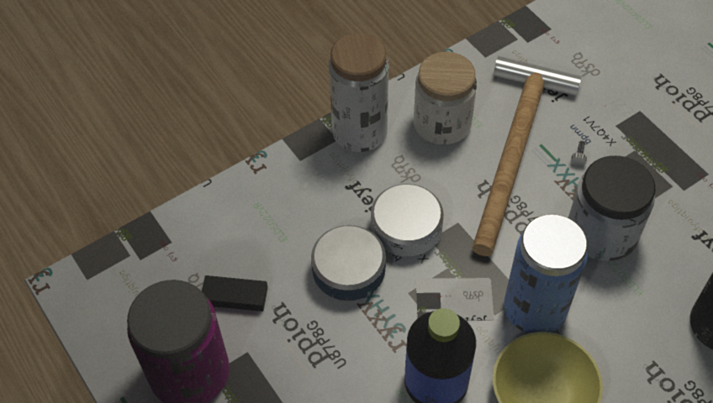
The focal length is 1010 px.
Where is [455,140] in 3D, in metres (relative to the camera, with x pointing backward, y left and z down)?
(-1.265, -0.123, -0.076)

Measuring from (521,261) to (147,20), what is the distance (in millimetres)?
1443

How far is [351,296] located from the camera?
1.142 metres

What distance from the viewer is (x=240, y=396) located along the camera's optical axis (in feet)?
3.587

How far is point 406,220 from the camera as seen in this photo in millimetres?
1172

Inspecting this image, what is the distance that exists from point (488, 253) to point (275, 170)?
0.929ft

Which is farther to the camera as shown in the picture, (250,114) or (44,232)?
(250,114)

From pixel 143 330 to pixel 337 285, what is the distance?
23.7 cm

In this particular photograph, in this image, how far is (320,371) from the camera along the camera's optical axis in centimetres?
110.8

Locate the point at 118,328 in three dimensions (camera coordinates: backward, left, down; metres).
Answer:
(-1.140, 0.268, 0.143)

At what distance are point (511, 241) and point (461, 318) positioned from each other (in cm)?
20.0

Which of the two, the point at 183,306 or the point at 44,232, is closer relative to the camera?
the point at 183,306

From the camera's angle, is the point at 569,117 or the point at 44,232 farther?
the point at 44,232

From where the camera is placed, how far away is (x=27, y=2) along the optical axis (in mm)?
2281

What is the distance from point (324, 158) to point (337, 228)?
0.432 feet

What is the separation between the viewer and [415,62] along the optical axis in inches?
85.33

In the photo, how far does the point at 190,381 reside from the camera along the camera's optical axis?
3.369 feet

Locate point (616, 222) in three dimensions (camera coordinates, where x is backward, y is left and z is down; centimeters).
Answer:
(-110.8, -28.4, 2.3)

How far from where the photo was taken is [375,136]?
124.6cm

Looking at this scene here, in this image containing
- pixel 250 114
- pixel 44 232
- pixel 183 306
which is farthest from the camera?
pixel 250 114

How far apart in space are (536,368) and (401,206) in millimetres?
241

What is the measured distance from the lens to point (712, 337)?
3.582 feet

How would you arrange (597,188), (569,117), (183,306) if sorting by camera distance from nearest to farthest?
(183,306) → (597,188) → (569,117)
